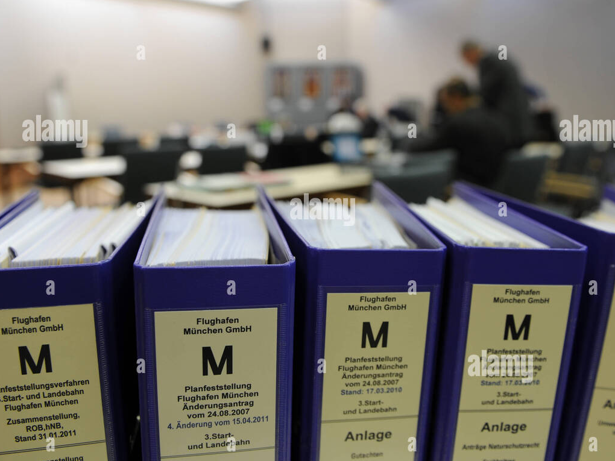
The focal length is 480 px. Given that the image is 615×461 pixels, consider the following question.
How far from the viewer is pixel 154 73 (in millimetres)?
9971

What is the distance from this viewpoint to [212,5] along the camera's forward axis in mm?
10567

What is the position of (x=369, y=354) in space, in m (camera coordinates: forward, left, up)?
(0.54, -0.07, -0.14)

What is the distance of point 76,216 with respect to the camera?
2.36ft

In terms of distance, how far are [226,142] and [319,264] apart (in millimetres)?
5653

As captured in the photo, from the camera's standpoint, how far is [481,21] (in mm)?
9178

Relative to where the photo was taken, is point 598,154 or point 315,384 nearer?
point 315,384

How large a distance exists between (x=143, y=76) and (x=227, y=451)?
10423mm

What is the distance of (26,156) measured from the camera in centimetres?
509

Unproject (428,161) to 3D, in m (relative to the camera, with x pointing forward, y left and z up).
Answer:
(2.35, -0.60, 0.34)

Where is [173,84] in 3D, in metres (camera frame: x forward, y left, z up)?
(10.28, 2.80, 3.08)

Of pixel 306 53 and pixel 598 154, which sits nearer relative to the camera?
pixel 598 154

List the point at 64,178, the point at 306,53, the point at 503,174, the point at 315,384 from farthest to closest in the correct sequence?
the point at 306,53 > the point at 64,178 > the point at 503,174 > the point at 315,384

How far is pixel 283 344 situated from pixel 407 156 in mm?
2749

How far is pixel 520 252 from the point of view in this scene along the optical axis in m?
0.52

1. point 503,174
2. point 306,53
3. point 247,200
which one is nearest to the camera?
point 247,200

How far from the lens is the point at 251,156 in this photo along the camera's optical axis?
5.37m

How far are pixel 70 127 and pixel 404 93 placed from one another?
6.74m

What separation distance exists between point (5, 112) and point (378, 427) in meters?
9.59

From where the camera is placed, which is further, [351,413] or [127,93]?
[127,93]

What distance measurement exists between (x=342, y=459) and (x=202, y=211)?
1.37ft

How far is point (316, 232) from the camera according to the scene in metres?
0.63

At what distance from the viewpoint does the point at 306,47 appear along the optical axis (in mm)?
11298
